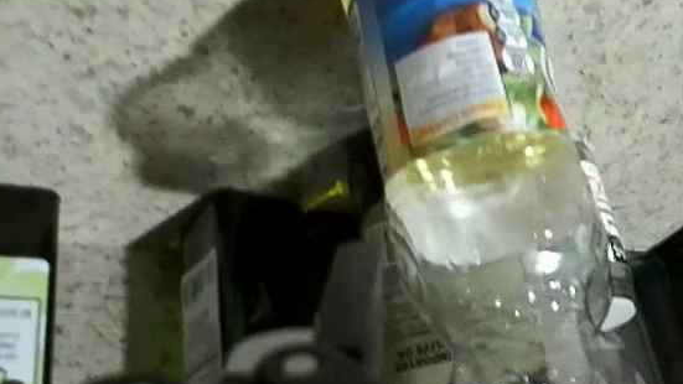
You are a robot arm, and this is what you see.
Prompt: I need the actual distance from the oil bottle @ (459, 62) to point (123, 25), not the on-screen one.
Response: That's roughly 0.161 metres.

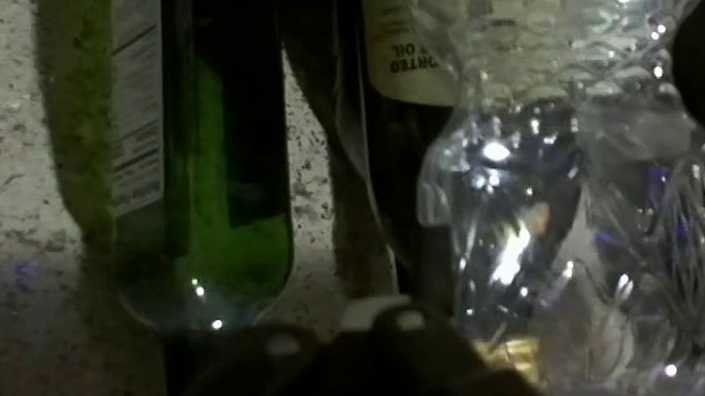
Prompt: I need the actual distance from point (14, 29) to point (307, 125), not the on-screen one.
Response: That's roughly 0.143 metres.

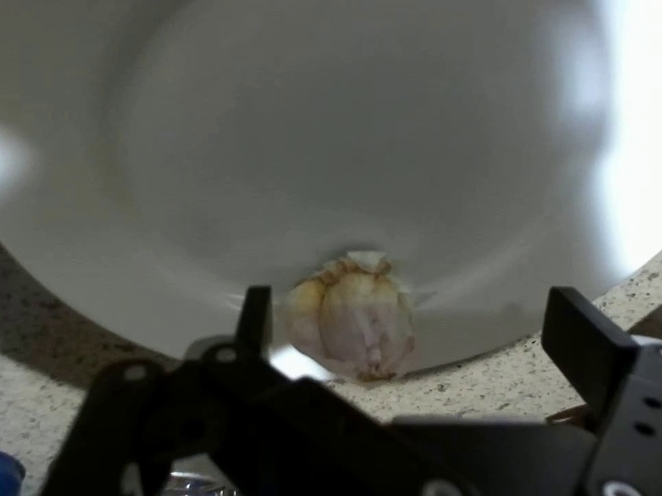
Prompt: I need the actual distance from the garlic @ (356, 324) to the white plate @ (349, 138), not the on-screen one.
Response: That's roughly 0.066 metres.

